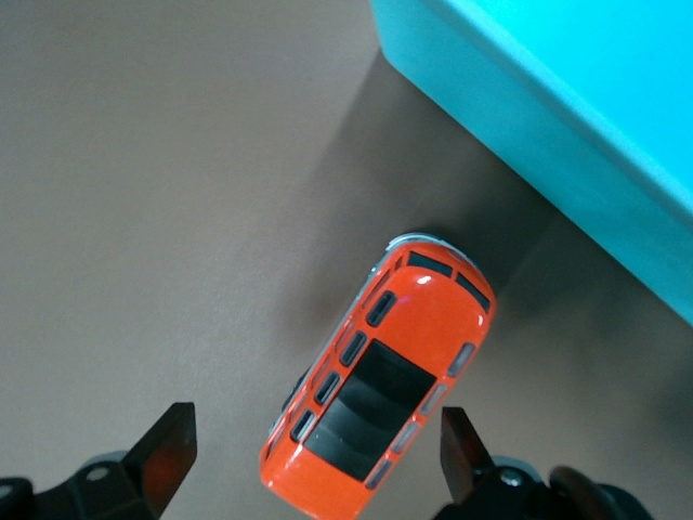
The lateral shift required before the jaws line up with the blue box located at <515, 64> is 4.7 cm right.
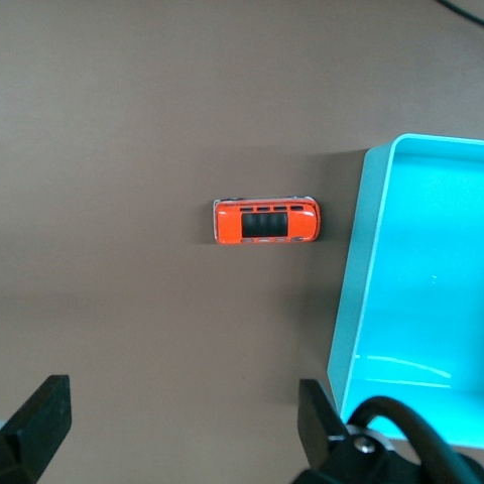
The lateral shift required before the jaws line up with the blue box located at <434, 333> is 29.5 cm right.
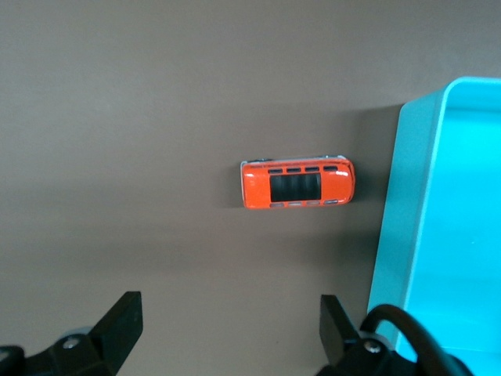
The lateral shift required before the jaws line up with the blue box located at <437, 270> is 23.5 cm right.
